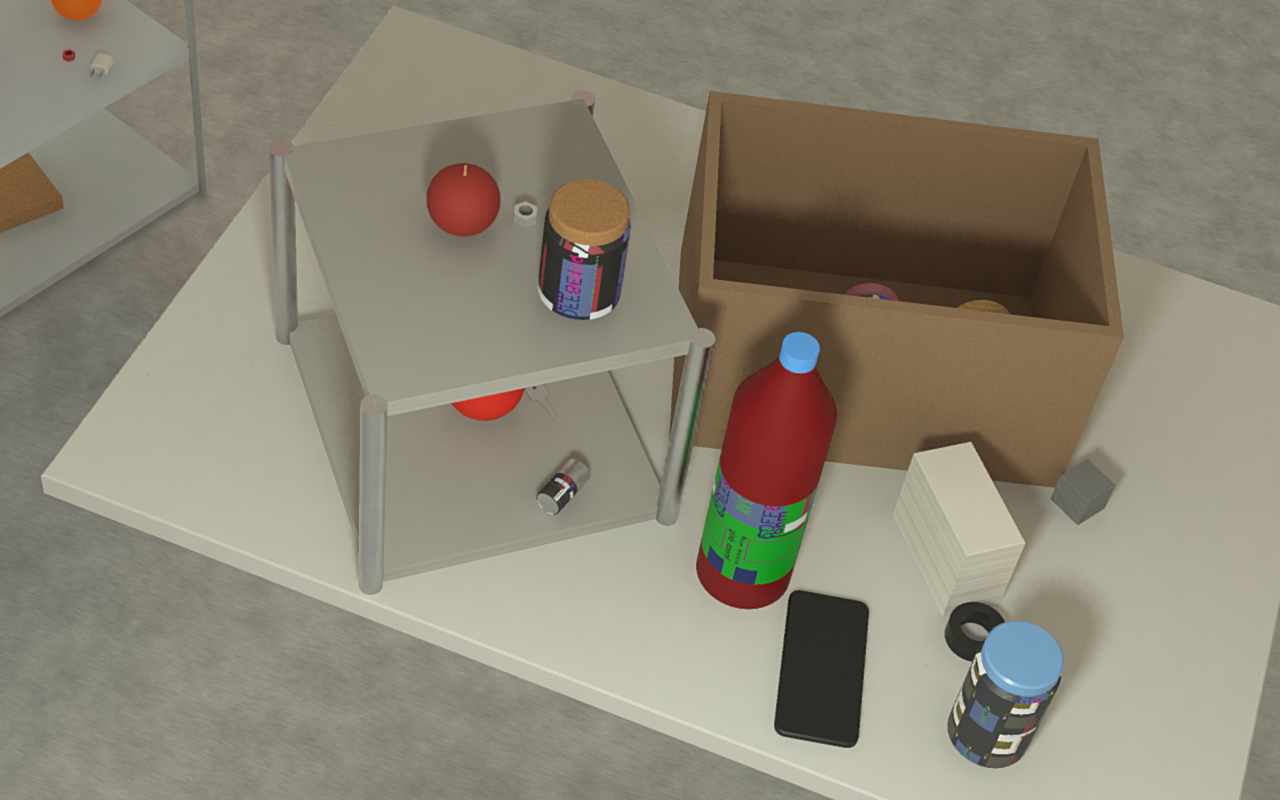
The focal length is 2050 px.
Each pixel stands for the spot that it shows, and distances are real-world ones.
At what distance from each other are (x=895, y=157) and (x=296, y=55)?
1653mm

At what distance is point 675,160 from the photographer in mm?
2220

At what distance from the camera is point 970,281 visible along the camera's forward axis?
212.8 cm

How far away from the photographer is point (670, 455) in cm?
182.8

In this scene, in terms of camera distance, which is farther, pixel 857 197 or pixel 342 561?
pixel 857 197

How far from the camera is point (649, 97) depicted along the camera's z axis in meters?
2.281

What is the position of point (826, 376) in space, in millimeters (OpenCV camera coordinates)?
(171, -22, 1879)

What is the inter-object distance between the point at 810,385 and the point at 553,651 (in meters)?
0.346

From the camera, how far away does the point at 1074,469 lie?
195.1 cm

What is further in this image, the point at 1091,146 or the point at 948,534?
the point at 1091,146

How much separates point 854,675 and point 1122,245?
170.1 cm

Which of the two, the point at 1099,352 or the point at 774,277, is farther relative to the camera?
the point at 774,277

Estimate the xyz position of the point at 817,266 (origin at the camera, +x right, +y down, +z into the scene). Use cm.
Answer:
(18.4, -13.8, 212.4)

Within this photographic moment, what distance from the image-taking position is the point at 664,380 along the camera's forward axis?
79.38 inches

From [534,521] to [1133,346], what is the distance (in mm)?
676

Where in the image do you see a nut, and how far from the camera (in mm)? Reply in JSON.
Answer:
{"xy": [525, 210], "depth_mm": 1785}

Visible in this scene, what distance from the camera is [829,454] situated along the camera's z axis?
1964 mm

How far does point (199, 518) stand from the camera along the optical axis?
184.9 cm
